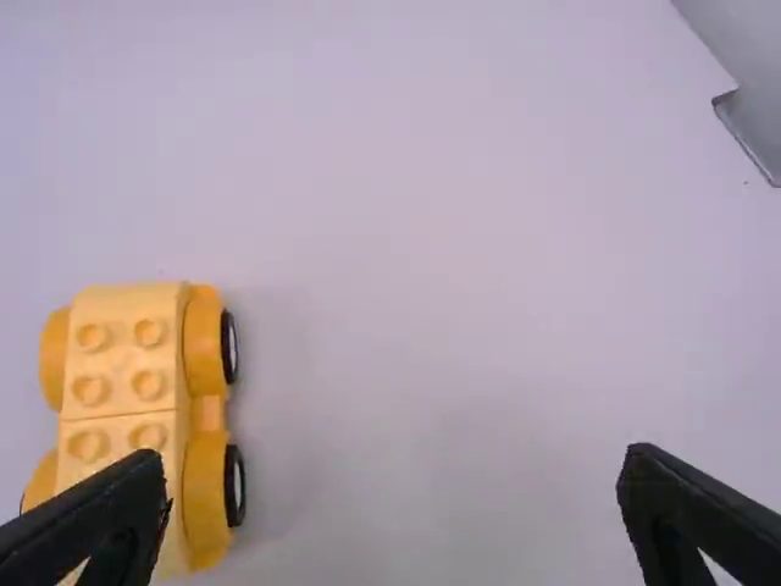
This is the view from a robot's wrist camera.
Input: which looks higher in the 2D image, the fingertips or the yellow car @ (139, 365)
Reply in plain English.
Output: In the 2D image, the yellow car @ (139, 365) appears higher than the fingertips.
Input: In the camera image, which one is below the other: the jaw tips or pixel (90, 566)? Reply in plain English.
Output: In the camera image, pixel (90, 566) is below the jaw tips.
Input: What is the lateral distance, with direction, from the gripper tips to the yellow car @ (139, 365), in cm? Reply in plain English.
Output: The side-to-side move that centers the gripper on the yellow car @ (139, 365) is 7.7 centimeters to the left.
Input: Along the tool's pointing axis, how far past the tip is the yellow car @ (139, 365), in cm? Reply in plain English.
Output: The gripper's remaining advance to be level with the yellow car @ (139, 365) is 5.0 centimeters.
